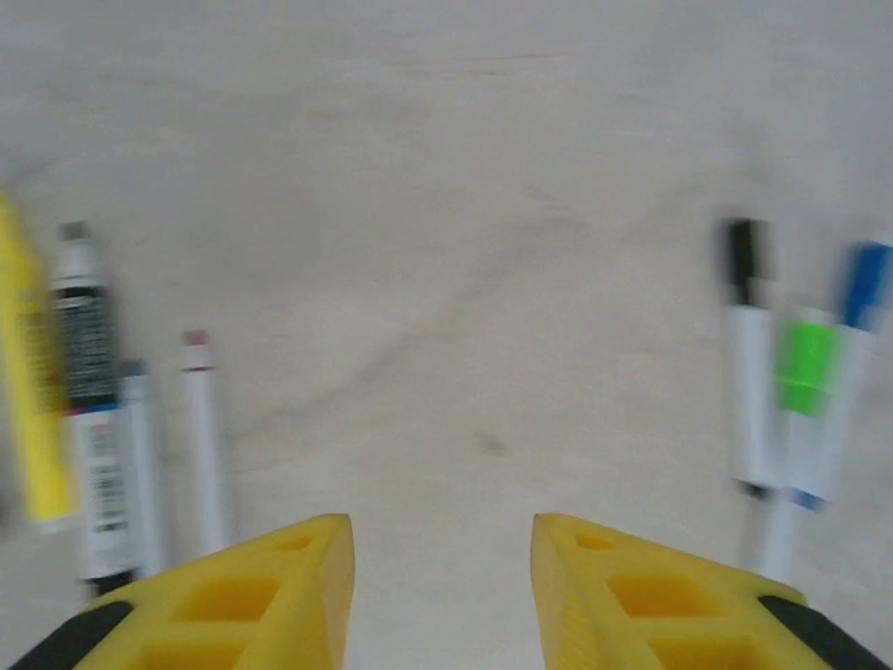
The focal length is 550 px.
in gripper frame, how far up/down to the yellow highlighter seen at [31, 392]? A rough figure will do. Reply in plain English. In the gripper's frame, the vertical correction needed to align with the yellow highlighter seen at [31, 392] is 27 mm down.
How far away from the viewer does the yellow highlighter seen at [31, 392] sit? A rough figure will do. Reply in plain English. 186 mm or so.
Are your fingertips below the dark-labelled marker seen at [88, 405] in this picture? Yes.
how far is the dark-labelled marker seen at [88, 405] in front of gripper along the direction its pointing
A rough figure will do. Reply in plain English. 89 mm ahead.
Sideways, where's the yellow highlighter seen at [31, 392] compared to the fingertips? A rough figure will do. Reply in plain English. For the yellow highlighter seen at [31, 392]: 140 mm left.
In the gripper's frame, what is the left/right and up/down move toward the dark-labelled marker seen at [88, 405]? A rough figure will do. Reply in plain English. The sideways and vertical offset from the gripper's axis to the dark-labelled marker seen at [88, 405] is 121 mm left and 31 mm down.
